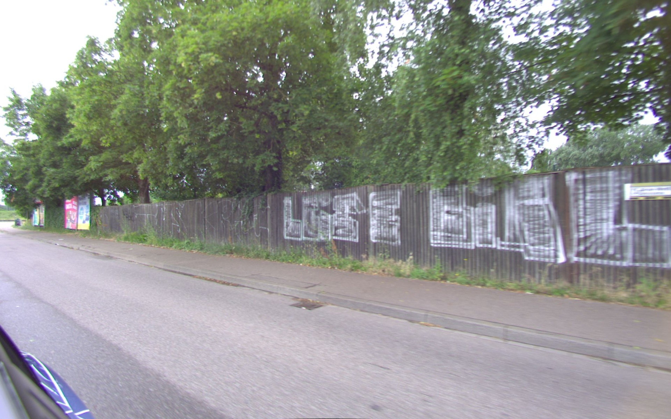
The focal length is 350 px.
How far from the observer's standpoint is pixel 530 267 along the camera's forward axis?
20.5 ft

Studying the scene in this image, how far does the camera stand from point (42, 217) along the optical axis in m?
36.2

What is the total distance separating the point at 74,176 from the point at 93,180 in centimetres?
312

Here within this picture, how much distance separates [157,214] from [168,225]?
4.54 ft

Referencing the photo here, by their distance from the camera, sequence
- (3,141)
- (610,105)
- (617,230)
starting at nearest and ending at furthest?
(617,230)
(610,105)
(3,141)

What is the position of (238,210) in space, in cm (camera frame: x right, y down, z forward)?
(-325, 7, 1229)

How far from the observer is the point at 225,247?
12024 millimetres

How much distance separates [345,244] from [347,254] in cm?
26

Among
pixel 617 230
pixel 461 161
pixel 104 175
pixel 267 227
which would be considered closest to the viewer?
pixel 617 230

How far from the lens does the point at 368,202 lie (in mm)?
8565

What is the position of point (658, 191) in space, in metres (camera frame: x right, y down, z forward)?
(4.91, -0.25, 5.21)

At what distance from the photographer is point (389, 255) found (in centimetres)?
811

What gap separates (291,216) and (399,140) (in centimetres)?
408

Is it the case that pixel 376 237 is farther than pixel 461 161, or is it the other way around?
pixel 376 237

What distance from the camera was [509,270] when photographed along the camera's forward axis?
21.1 ft

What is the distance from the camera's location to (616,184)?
17.9 feet

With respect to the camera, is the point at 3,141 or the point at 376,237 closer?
the point at 376,237

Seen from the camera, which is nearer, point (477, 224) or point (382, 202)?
point (477, 224)

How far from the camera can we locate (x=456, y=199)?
720 centimetres

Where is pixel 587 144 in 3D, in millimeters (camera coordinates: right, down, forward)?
(6388, -1539, 8658)

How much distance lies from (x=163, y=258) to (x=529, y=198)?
34.6 feet

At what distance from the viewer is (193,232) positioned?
47.6ft

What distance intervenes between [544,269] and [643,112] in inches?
167
